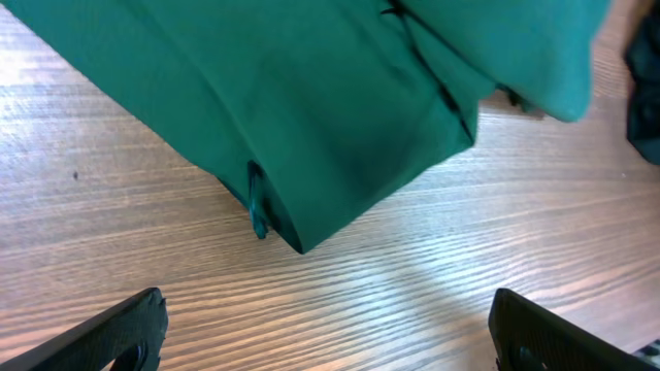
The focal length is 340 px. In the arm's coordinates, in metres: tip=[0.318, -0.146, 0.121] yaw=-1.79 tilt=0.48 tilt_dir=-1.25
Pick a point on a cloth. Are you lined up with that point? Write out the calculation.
Cloth: pixel (642, 53)
Going straight down, the gripper lands at: (245, 197)
Error right in the picture ~ 0.413 m
Error up in the picture ~ 0.119 m
Picture right, in the arm's axes = (cos(yaw), sin(yaw)) = (cos(-1.79), sin(-1.79)) = (-0.217, -0.976)
Picture up, in the arm's axes = (-sin(yaw), cos(yaw)) = (0.976, -0.217)
Move = error right * picture right + error up * picture up = 0.413 * (-0.217, -0.976) + 0.119 * (0.976, -0.217) = (0.027, -0.429) m
Goal = tip + move = (0.318, -0.146) + (0.027, -0.429) = (0.345, -0.575) m
Distance to move = sqrt(0.027**2 + (-0.429)**2) = 0.430 m
Lined up (within 0.02 m)? 0.430 >= 0.02, so no
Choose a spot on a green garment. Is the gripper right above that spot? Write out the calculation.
Green garment: pixel (310, 96)
Going straight down, the gripper lands at: (245, 197)
Error right in the picture ~ 0.040 m
Error up in the picture ~ 0.063 m
Picture right, in the arm's axes = (cos(yaw), sin(yaw)) = (cos(-1.79), sin(-1.79)) = (-0.217, -0.976)
Picture up, in the arm's axes = (-sin(yaw), cos(yaw)) = (0.976, -0.217)
Move = error right * picture right + error up * picture up = 0.040 * (-0.217, -0.976) + 0.063 * (0.976, -0.217) = (0.053, -0.053) m
Goal = tip + move = (0.318, -0.146) + (0.053, -0.053) = (0.371, -0.199) m
Distance to move = sqrt(0.053**2 + (-0.053)**2) = 0.075 m
Lined up (within 0.02 m)? 0.075 >= 0.02, so no
